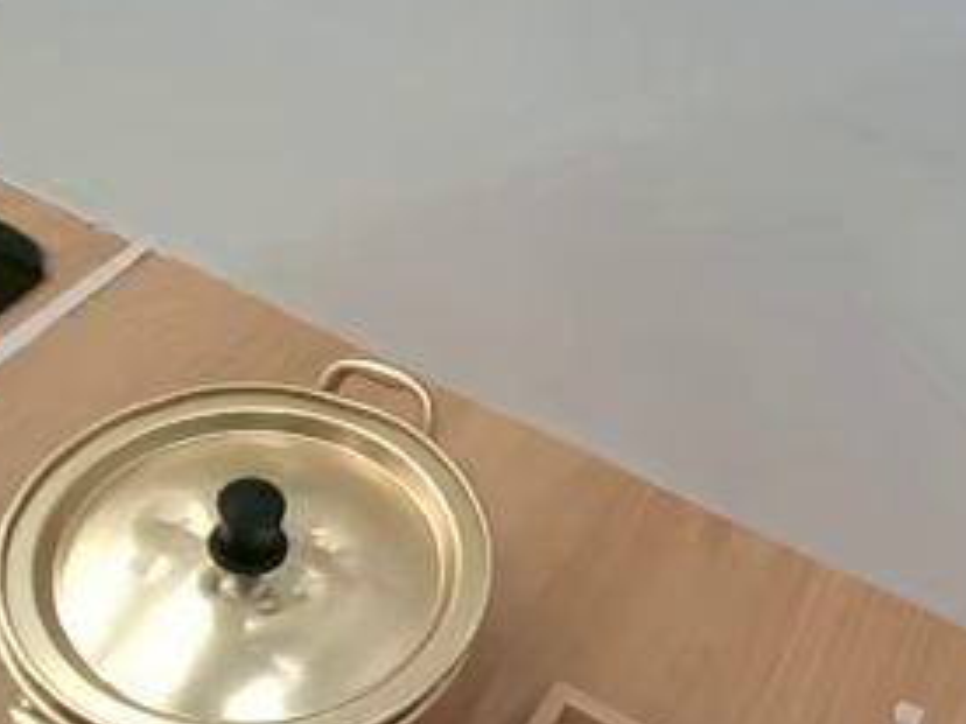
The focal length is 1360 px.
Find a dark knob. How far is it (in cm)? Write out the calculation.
Location: (250, 508)
Edge pixels: (248, 477), (248, 575)
Size in pixels = 575 - 477 = 98 px
Real size: about 3.4 cm
Depth = focal length * real size / size in pixels = 1360 * 3.4 / 98 = 47.2 cm
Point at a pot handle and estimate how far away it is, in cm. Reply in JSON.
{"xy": [383, 372], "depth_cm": 53.9}
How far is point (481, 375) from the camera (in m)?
0.661
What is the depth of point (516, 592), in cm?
58.7
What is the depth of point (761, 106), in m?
0.514
